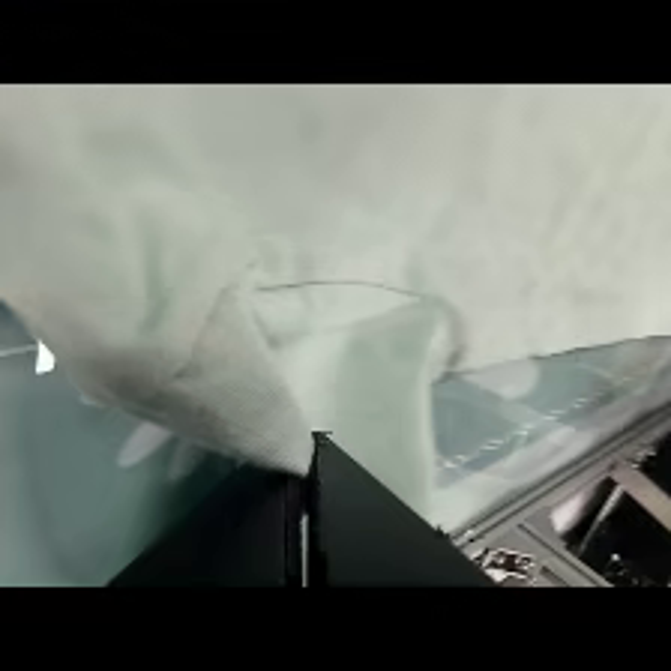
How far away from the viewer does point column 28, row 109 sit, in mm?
approx. 129 mm
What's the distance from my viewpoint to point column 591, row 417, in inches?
approx. 19.7 in
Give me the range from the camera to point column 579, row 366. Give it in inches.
approx. 16.6 in
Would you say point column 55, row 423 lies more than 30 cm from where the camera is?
nope
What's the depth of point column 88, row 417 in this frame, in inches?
approx. 7.1 in
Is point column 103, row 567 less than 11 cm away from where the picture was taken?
nope
